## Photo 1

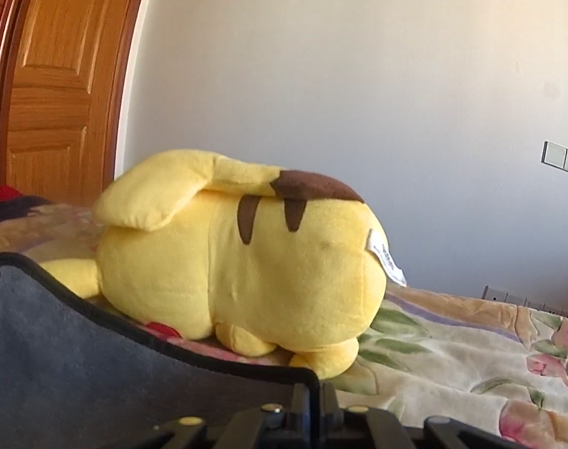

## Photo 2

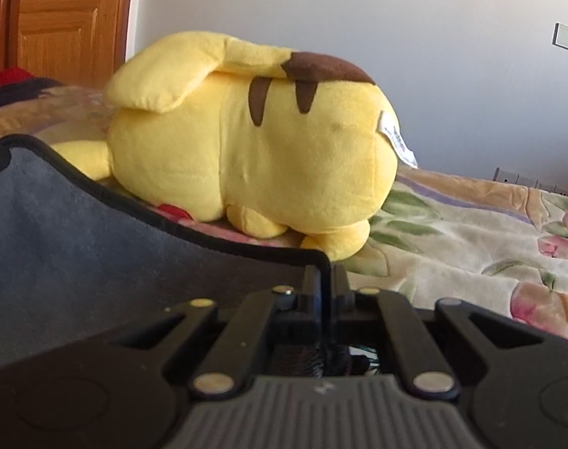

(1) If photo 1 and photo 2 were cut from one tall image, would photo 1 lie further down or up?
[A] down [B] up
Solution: B
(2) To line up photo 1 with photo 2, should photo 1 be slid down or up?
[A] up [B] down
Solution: A
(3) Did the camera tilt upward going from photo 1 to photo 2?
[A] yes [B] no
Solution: B
